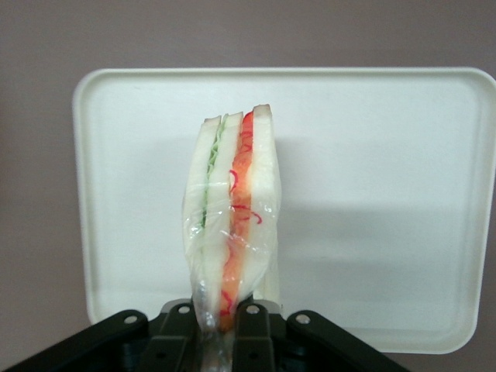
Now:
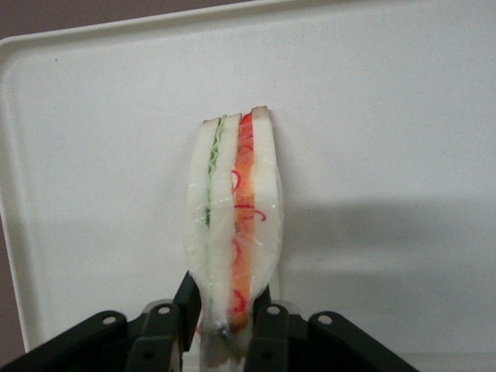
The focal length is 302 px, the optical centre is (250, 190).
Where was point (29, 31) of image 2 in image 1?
[118, 64]
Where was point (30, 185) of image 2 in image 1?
[104, 182]
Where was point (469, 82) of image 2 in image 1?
[439, 143]
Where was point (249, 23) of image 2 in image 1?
[290, 81]
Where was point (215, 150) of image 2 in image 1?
moved
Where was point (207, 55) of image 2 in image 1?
[256, 100]
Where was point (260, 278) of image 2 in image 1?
moved
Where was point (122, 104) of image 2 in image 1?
[186, 128]
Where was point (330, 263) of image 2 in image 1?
[329, 260]
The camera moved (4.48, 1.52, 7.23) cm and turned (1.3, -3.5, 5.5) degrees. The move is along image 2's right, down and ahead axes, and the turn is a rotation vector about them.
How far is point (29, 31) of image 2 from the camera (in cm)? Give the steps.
Match in image 1: (118, 64)
Lens distortion: small
With the camera's turn undone = (118, 64) rotated by (-1.3, 3.5, -5.5) degrees = (130, 87)
Shift in x = 130 - 29 = 101 px
Pixels from centre = 130 - 250 = -120 px
Depth = (focal length * move right - pixels from centre * move ahead) / shift = (302 * 4.48 - (-120) * 7.23) / 101 = (1352.96 - (-867.6)) / 101 = 2220.56 / 101 = 22.0 cm
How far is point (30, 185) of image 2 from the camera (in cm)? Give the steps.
Match in image 1: (104, 182)
Lens distortion: small
With the camera's turn undone = (104, 182) rotated by (-1.3, 3.5, -5.5) degrees = (126, 202)
Shift in x = 126 - 30 = 96 px
Pixels from centre = 126 - 250 = -124 px
Depth = (focal length * move right - pixels from centre * move ahead) / shift = (302 * 4.48 - (-124) * 7.23) / 96 = (1352.96 - (-896.52)) / 96 = 2249.48 / 96 = 23.4 cm
